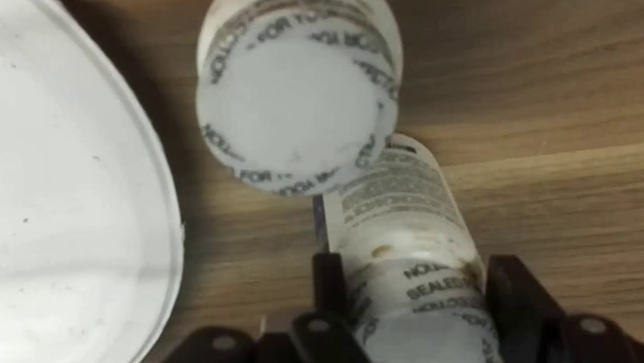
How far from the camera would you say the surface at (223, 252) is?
24.8 centimetres
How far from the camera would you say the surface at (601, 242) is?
24.6 centimetres
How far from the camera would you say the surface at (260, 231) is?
24.3 centimetres
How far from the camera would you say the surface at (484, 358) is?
15.8 centimetres
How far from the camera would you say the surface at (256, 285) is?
25.7 centimetres
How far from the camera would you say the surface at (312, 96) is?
12.3 centimetres
